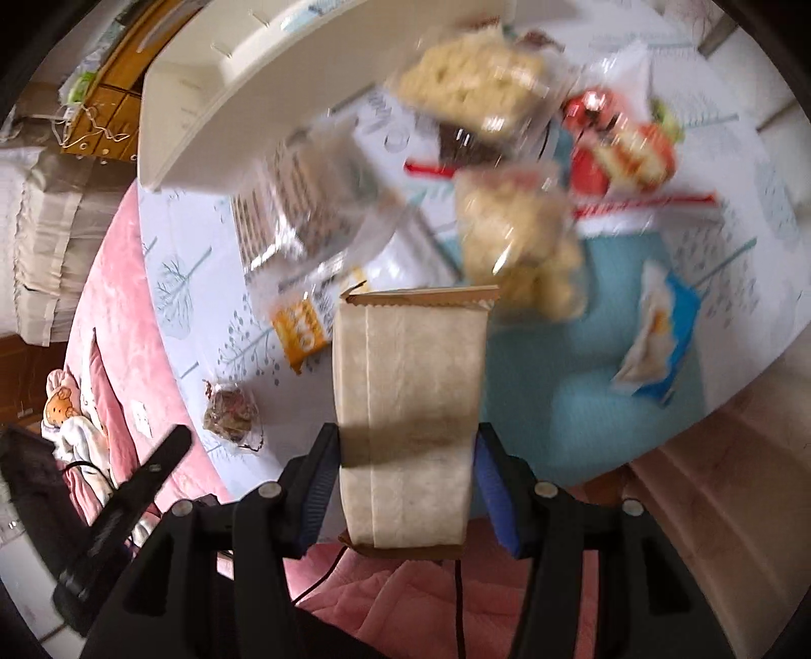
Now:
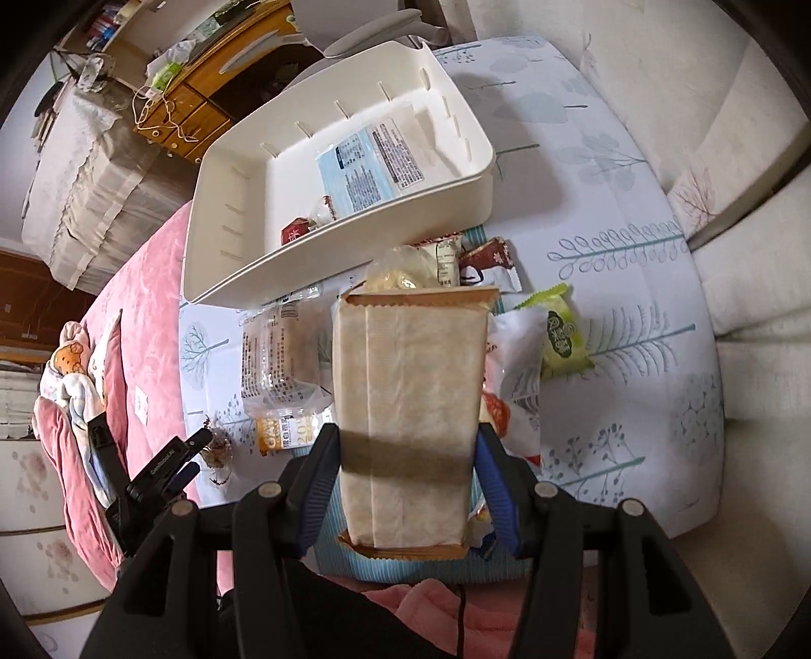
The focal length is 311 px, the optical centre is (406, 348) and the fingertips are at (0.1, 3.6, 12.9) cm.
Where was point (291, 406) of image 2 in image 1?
[325, 258]
